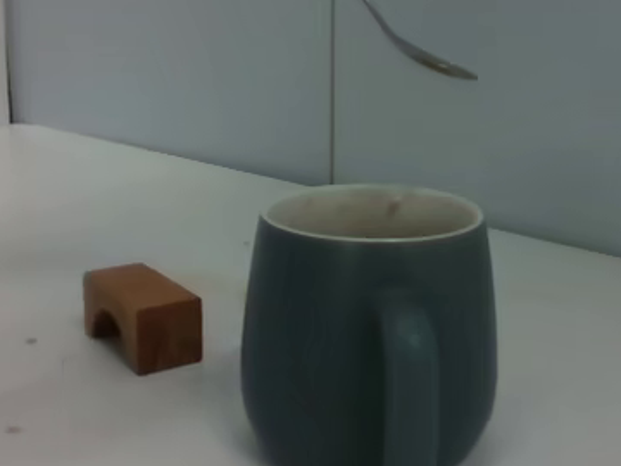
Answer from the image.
How far is the small brown wooden block from me, looking through this camera in centimetres? Roughly is fine. Not visible? Then just say n/a.
=> 44cm.
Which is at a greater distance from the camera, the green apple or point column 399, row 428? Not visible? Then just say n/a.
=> n/a
